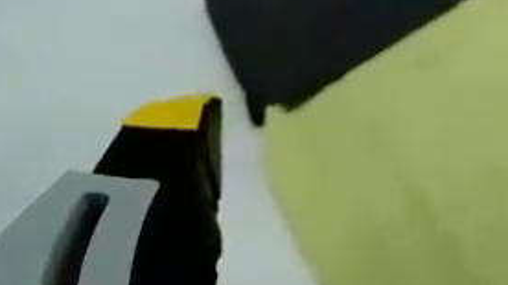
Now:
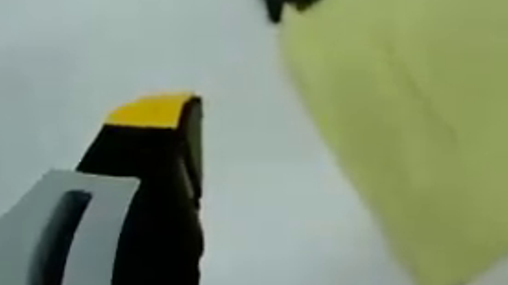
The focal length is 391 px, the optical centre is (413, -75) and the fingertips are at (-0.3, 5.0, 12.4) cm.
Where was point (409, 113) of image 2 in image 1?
[418, 237]
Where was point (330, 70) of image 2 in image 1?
[323, 195]
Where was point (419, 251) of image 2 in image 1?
out of view
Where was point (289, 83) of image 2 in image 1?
[272, 203]
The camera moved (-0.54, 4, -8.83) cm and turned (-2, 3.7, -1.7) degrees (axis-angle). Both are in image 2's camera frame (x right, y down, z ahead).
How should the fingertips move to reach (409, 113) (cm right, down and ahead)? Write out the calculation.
Same point in image 1: (418, 237)
Lens distortion: too large to triangulate
Depth ~ 24.7 cm
Right of the camera ~ -0.3 cm
Down from the camera ~ 12.9 cm
Offset = (right, down, depth) - fingertips = (-0.3, 12.9, 24.7) - (-0.3, 5.0, 12.4) = (0.0, 7.9, 12.3) cm
Would closing now pinch that exact spot? no
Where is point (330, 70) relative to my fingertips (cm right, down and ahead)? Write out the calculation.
Same point in image 1: (323, 195)
Lens distortion: too large to triangulate
Depth ~ 27.1 cm
Right of the camera ~ -6.1 cm
Down from the camera ~ 10.8 cm
Offset = (right, down, depth) - fingertips = (-6.1, 10.8, 27.1) - (-0.3, 5.0, 12.4) = (-5.8, 5.8, 14.7) cm
Would closing now pinch that exact spot? no
